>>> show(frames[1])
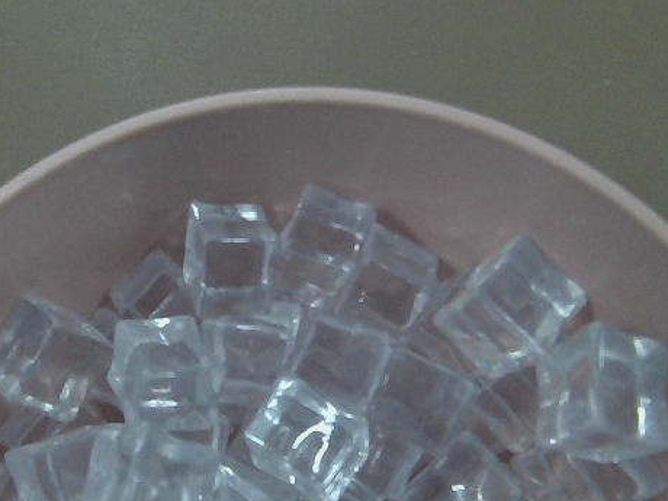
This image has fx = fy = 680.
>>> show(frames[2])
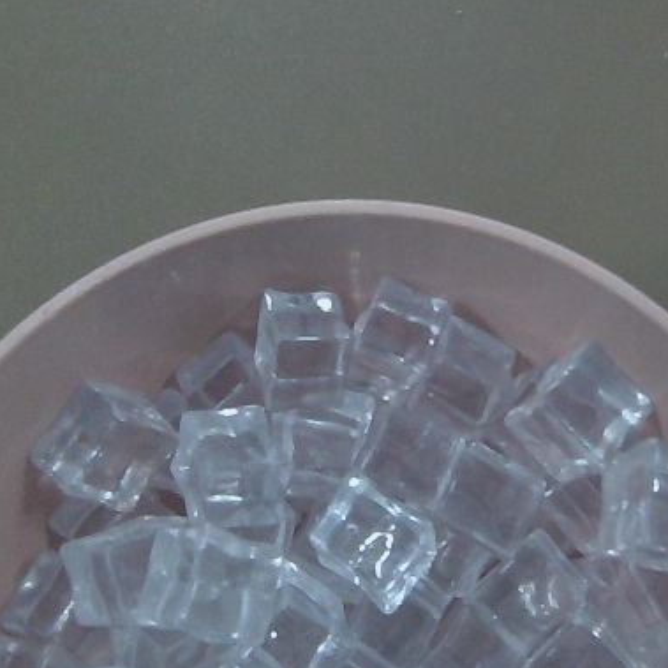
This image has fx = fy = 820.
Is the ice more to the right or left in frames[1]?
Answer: left
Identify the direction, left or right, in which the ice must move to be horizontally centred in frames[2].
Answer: right
